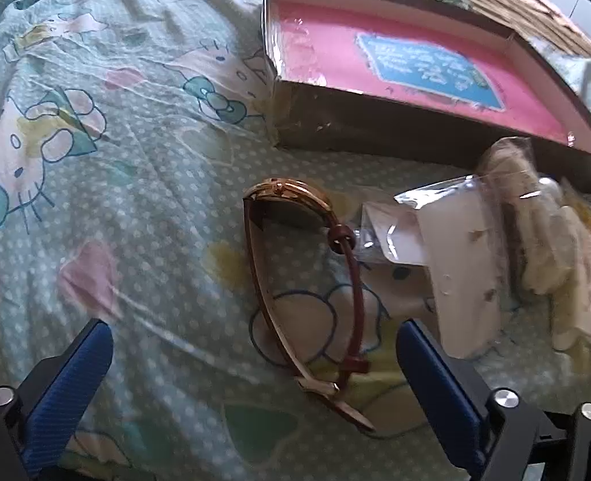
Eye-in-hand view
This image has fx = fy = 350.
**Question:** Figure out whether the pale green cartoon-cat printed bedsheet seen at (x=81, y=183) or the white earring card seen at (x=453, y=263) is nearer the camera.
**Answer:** Out of the white earring card seen at (x=453, y=263) and the pale green cartoon-cat printed bedsheet seen at (x=81, y=183), closest to the camera is the white earring card.

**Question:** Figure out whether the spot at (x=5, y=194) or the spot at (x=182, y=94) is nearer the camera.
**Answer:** Out of the spot at (x=182, y=94) and the spot at (x=5, y=194), closest to the camera is the spot at (x=5, y=194).

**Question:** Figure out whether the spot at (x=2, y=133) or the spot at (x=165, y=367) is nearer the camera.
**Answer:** Out of the spot at (x=165, y=367) and the spot at (x=2, y=133), closest to the camera is the spot at (x=165, y=367).

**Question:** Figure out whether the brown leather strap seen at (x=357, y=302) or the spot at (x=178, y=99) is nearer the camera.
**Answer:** Out of the spot at (x=178, y=99) and the brown leather strap seen at (x=357, y=302), closest to the camera is the brown leather strap seen at (x=357, y=302).

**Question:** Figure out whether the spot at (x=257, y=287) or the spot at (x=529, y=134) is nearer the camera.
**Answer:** Out of the spot at (x=529, y=134) and the spot at (x=257, y=287), closest to the camera is the spot at (x=257, y=287).

